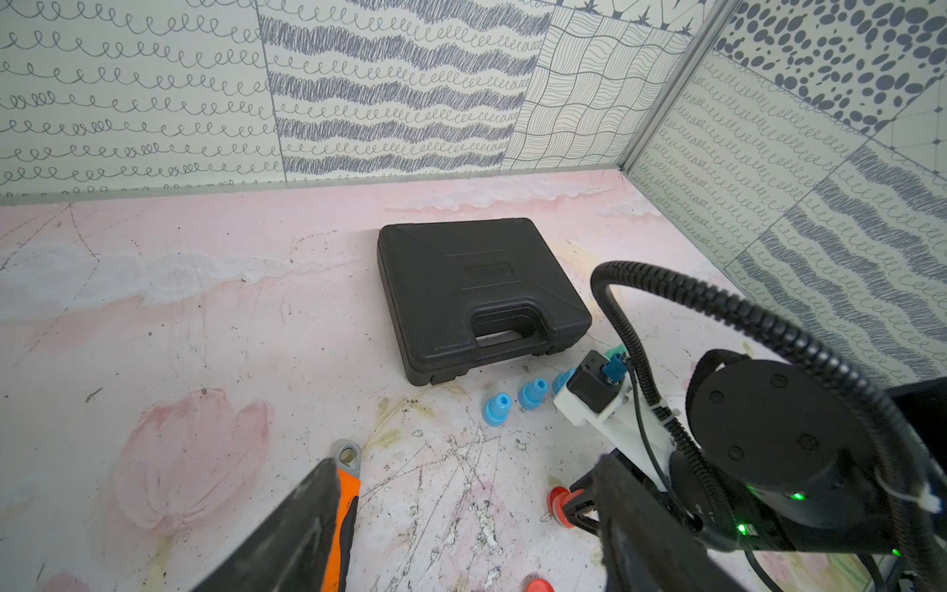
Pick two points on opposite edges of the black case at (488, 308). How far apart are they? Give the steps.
Real size ≈ 18.1 cm
Edges: (466, 221), (502, 360)
Apparent size = sqrt((502 - 466)^2 + (360 - 221)^2) = 144 px
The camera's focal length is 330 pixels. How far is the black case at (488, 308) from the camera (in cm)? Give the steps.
Depth = focal length * real size / apparent size = 330 * 18.1 / 144 = 41.5 cm
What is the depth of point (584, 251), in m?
0.596
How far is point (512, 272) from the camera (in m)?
0.419
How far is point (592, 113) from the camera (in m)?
0.721
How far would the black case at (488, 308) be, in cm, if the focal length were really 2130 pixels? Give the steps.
Depth = focal length * real size / apparent size = 2130 * 18.1 / 144 = 267.7 cm
